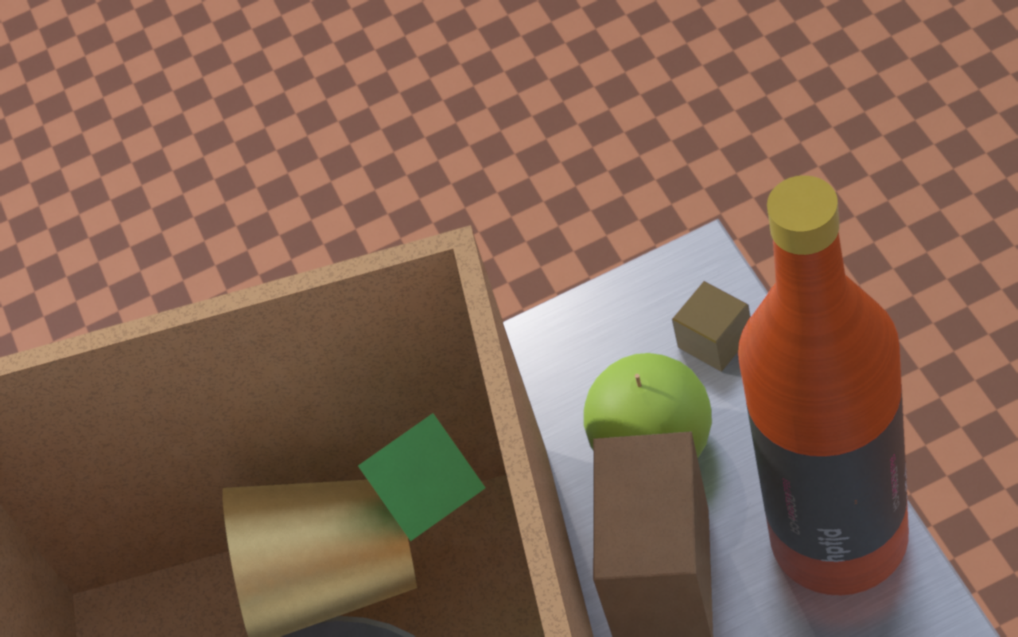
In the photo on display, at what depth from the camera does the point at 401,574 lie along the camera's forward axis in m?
1.045

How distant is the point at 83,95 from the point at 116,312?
36.0 centimetres

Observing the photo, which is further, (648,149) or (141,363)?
(648,149)

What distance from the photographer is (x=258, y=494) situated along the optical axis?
3.440 ft

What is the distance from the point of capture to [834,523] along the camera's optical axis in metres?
1.016

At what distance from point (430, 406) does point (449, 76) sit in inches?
55.95

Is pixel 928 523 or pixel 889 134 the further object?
pixel 889 134

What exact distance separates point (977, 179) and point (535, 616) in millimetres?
1277

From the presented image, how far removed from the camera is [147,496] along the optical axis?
3.624ft

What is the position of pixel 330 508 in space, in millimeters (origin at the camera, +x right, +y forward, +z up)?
(-93, 1040, -99)

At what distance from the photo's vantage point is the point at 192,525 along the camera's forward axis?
3.730 ft

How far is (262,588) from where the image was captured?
3.361ft

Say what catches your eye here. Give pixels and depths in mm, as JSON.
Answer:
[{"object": "block", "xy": [421, 477], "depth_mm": 998}, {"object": "box", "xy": [651, 537], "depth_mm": 1024}]

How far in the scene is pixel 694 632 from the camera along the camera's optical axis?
1065 mm

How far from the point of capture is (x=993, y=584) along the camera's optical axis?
1960 mm

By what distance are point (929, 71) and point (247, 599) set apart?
1.513 meters

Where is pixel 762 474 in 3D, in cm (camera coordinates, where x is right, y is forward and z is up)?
(12.9, 102.1, -7.9)
